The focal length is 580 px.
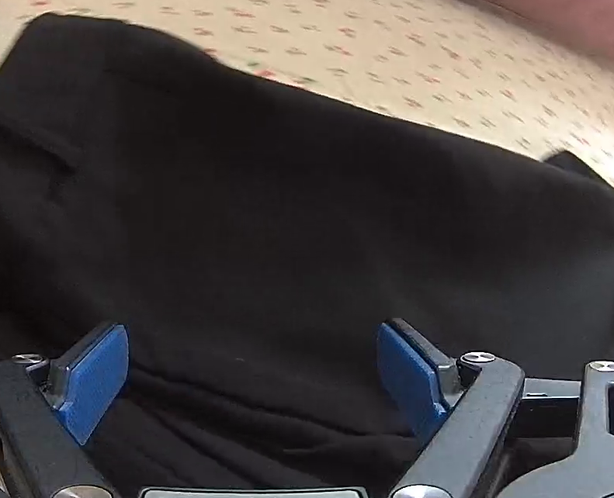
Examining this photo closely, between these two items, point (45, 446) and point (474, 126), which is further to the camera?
point (474, 126)

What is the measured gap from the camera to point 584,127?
489 millimetres

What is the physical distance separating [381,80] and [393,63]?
0.037 metres

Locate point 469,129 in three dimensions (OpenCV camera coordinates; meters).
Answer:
(0.116, -0.083, 0.396)

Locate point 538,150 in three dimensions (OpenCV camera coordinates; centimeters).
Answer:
(17.8, -7.1, 41.6)

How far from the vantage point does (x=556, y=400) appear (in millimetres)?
94

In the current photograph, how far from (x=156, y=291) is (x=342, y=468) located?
86mm

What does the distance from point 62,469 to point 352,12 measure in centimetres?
46.9

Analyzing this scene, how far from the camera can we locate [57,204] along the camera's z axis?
7.53 inches

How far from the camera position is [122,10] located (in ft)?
1.153

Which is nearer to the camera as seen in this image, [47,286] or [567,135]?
[47,286]

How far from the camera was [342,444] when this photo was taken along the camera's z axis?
0.177 metres

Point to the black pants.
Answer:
(293, 213)

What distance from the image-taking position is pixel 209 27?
372mm

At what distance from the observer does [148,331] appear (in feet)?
0.597

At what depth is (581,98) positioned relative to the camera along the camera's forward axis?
1.775ft

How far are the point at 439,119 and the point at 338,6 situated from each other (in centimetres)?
15.5

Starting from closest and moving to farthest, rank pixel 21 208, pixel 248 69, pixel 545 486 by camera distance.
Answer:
1. pixel 545 486
2. pixel 21 208
3. pixel 248 69
